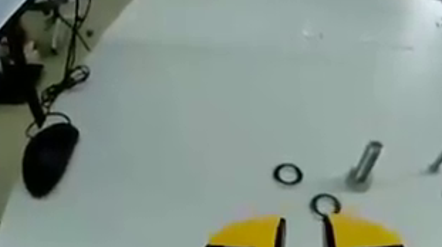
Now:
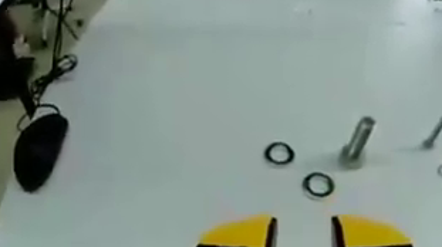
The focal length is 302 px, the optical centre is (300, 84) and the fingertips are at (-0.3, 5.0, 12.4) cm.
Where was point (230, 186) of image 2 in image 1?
[239, 203]
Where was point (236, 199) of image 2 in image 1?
[244, 211]
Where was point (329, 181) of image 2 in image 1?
[336, 202]
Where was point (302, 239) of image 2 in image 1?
out of view
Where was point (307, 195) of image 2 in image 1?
[314, 215]
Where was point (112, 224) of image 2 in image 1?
[120, 233]
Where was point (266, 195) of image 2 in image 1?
[274, 211]
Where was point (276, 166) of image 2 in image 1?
[284, 187]
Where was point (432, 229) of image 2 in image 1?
out of view
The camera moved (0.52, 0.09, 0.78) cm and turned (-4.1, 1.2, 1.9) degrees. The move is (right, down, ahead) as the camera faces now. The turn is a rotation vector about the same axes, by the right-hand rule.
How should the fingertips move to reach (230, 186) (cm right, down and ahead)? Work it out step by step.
Same point in image 1: (239, 203)
Lens distortion: too large to triangulate
Depth ≈ 30.9 cm
Right of the camera ≈ -7.6 cm
Down from the camera ≈ 11.1 cm
Offset = (right, down, depth) - fingertips = (-7.6, 11.1, 30.9) - (-0.3, 5.0, 12.4) = (-7.3, 6.1, 18.5) cm
Between the fingers? no
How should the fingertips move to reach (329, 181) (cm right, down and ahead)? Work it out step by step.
Same point in image 1: (336, 202)
Lens distortion: small
Corrected for the turn = (336, 202) rotated by (4.1, -1.2, -1.9) degrees = (332, 176)
Parallax in y = 176 - 181 = -5 px, too small to triangulate
Depth ≈ 33.5 cm
Right of the camera ≈ 3.4 cm
Down from the camera ≈ 11.2 cm
Offset = (right, down, depth) - fingertips = (3.4, 11.2, 33.5) - (-0.3, 5.0, 12.4) = (3.7, 6.2, 21.1) cm
Between the fingers? no
